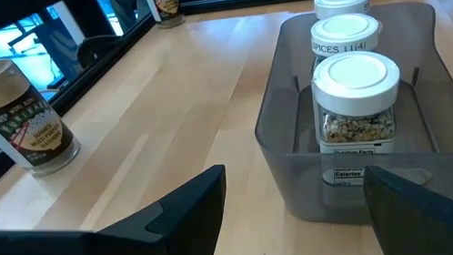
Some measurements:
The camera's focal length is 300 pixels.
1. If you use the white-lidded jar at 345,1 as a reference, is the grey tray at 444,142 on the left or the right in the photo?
Right
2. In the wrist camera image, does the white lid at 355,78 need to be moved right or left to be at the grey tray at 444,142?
Right
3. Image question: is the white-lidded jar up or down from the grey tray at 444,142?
Up
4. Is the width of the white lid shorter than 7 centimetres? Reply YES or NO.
YES
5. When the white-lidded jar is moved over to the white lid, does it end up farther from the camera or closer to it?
Closer
